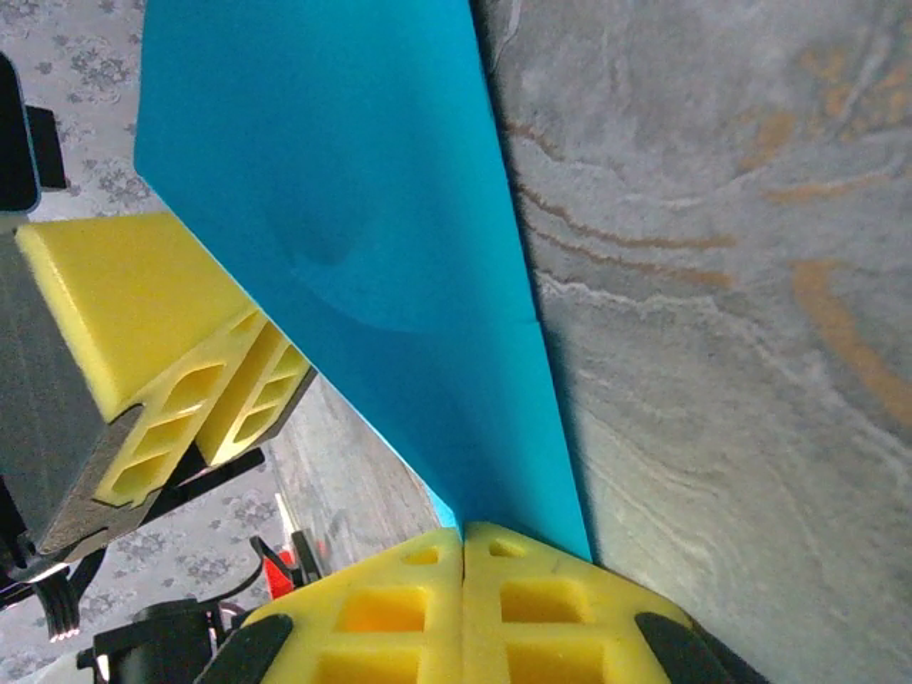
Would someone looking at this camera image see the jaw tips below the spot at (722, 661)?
No.
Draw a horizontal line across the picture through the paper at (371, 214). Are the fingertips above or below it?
In the picture, the fingertips are below the paper at (371, 214).
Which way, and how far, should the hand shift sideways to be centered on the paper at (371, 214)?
Laterally, the paper at (371, 214) lies away from the gripper tips by 1.4 cm left.
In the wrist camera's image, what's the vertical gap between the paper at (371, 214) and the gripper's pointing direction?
In the gripper frame, the vertical correction needed to align with the paper at (371, 214) is 5.3 cm up.
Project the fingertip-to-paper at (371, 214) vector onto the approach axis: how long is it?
Measured along the approach axis, the fingertips are short of the paper at (371, 214) by 1.7 cm.
